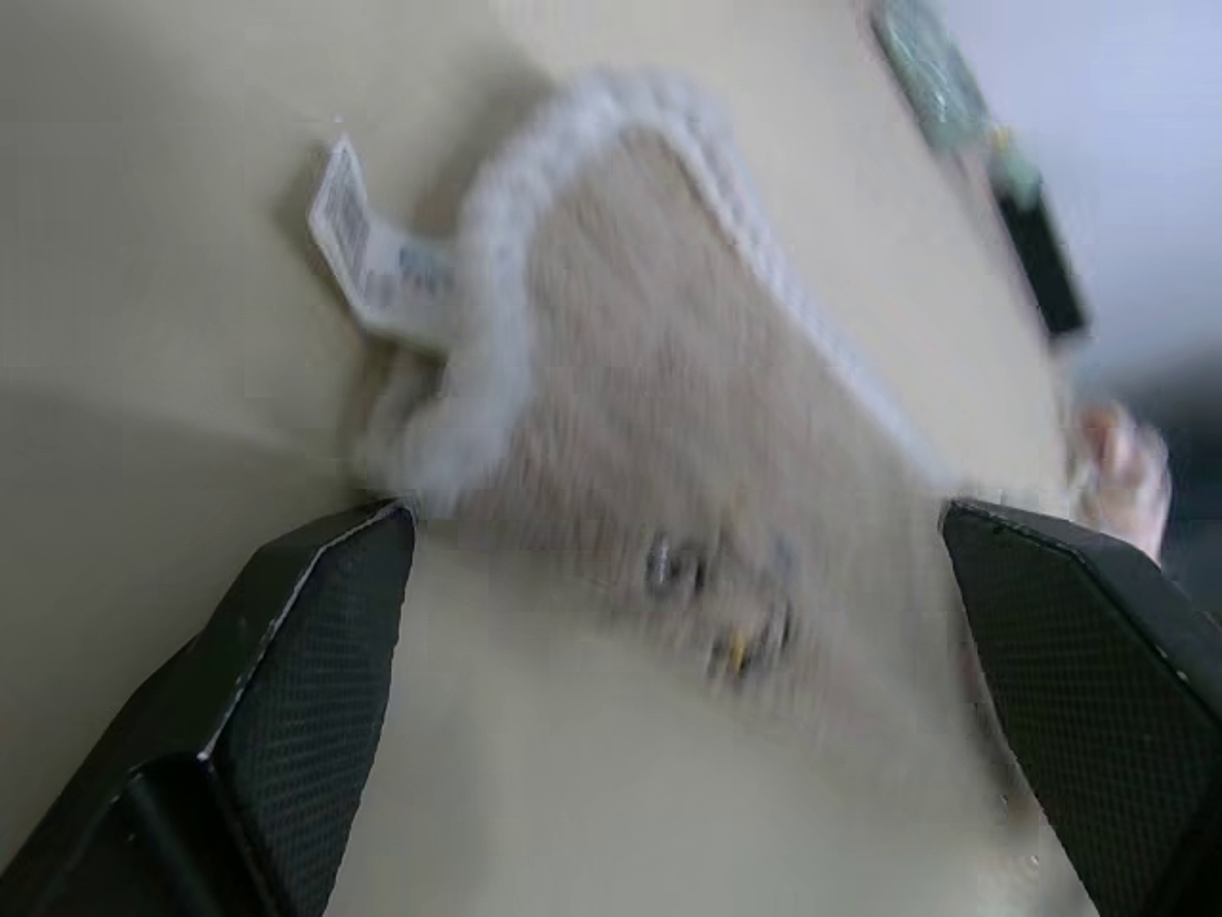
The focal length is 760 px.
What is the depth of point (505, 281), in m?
0.105
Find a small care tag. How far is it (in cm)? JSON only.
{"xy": [396, 276], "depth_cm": 10.1}
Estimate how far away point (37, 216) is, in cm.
7.3
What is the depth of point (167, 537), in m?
0.075
